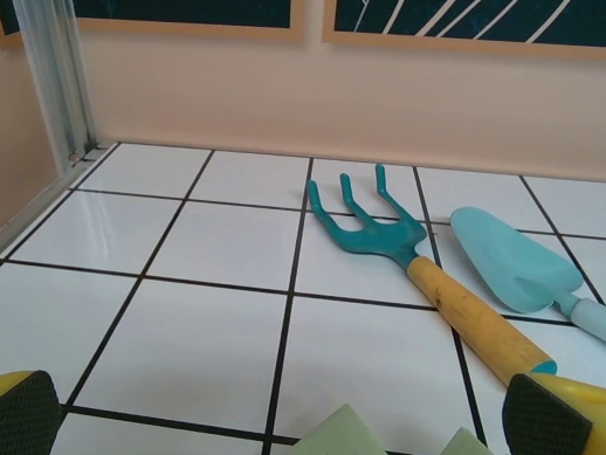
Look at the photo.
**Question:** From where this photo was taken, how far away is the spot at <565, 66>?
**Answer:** Around 43.3 cm.

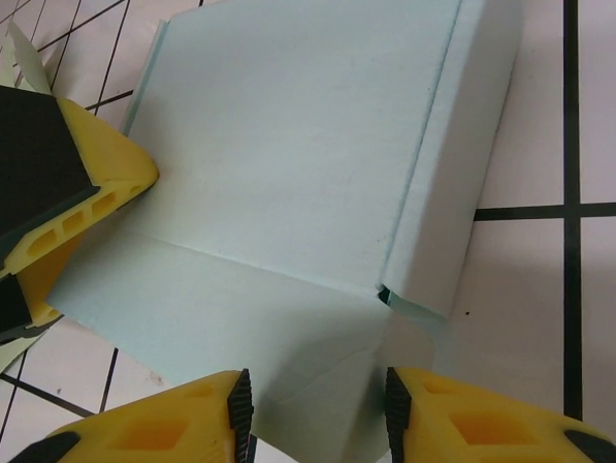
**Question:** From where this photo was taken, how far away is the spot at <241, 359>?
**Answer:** Around 10.7 cm.

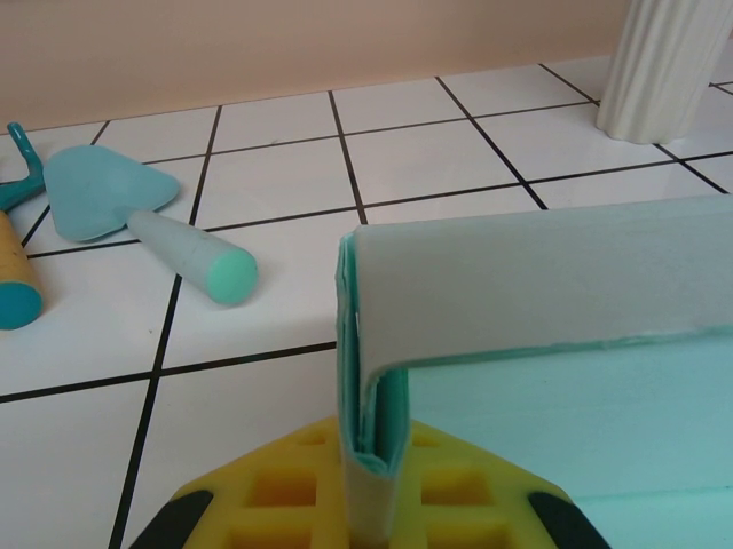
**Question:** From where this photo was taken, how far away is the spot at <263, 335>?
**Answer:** Around 19.6 cm.

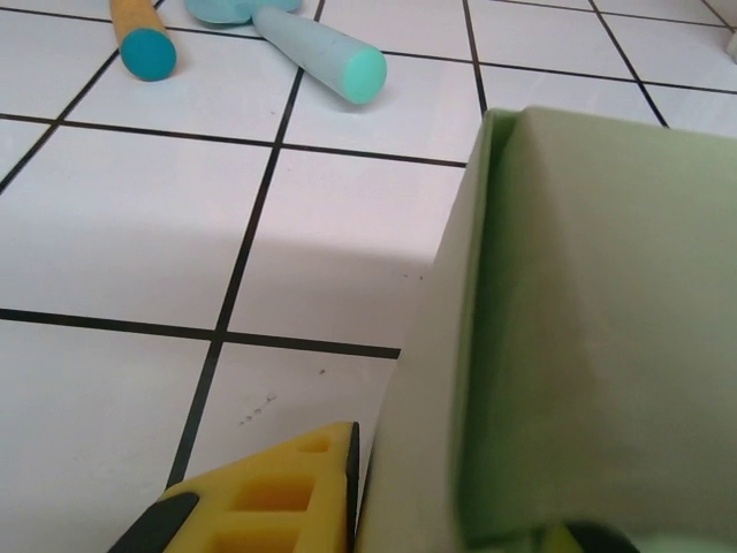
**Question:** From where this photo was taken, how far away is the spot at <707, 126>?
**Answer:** Around 24.7 cm.

